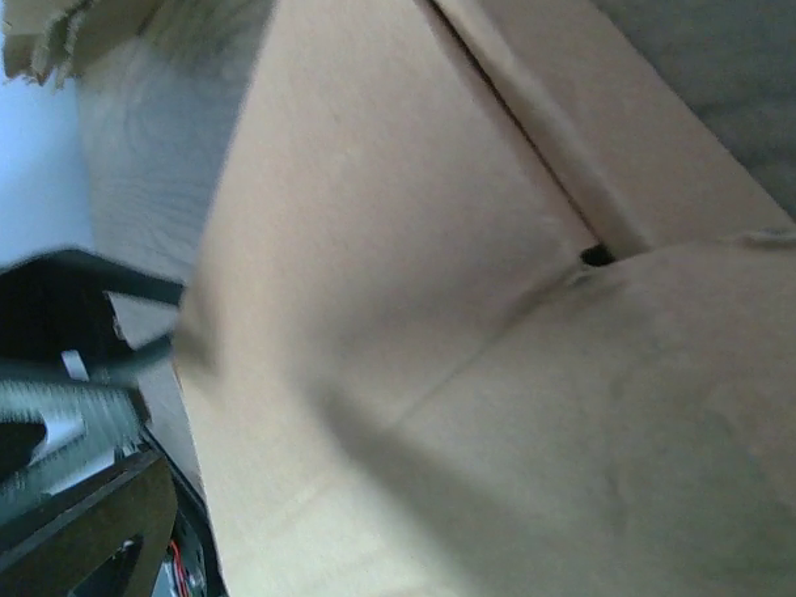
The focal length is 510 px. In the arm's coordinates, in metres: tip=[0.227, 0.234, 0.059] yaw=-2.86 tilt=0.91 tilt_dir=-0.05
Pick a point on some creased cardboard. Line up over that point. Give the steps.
Creased cardboard: pixel (506, 377)
Going straight down, the gripper lands at: (406, 482)
Error right in the image: about 0.024 m
Error up in the image: about 0.028 m
Image right, in the arm's axes = (cos(yaw), sin(yaw)) = (cos(-2.86), sin(-2.86)) = (-0.961, -0.278)
Image up, in the arm's axes = (-sin(yaw), cos(yaw)) = (0.278, -0.961)
Move = error right * image right + error up * image up = 0.024 * (-0.961, -0.278) + 0.028 * (0.278, -0.961) = (-0.015, -0.034) m
Target = tip + move = (0.227, 0.234) + (-0.015, -0.034) = (0.212, 0.200) m
Distance to move = sqrt((-0.015)^2 + (-0.034)^2) = 0.037 m
Lined up already (within 0.02 m)? 0.037 >= 0.02, so no
